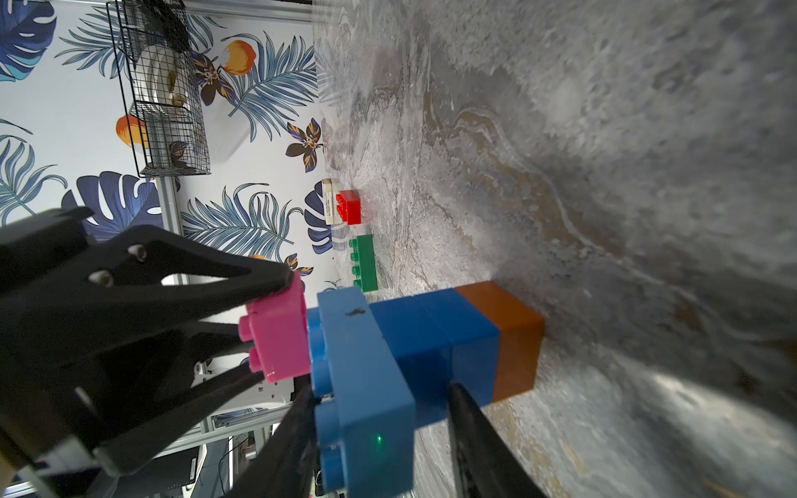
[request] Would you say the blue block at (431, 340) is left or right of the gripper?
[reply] right
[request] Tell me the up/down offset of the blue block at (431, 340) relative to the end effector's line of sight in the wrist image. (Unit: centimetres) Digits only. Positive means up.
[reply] 2.1
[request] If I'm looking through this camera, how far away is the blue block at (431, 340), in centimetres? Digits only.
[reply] 9.0
